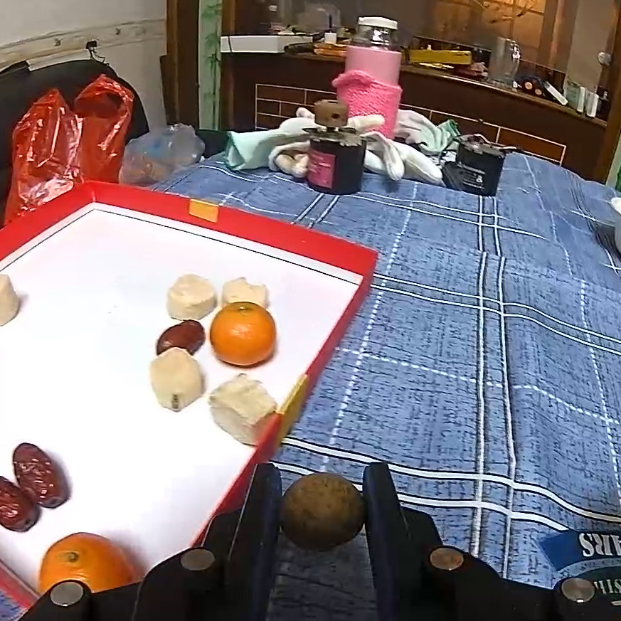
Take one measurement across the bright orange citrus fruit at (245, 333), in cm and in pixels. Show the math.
Real span ≈ 3.3 cm
Edges: (208, 333), (276, 333)
Span in the image = 276 - 208 = 68 px
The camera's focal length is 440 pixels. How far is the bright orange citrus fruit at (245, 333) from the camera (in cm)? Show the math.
Distance from the camera = focal length * real span / span in the image = 440 * 3.3 / 68 = 21.4 cm
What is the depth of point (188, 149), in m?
1.01
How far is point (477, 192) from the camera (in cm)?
45.4
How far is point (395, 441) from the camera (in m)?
0.20
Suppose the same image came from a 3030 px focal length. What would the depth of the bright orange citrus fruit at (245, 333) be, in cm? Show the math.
Distance from the camera = focal length * real span / span in the image = 3030 * 3.3 / 68 = 147.0 cm
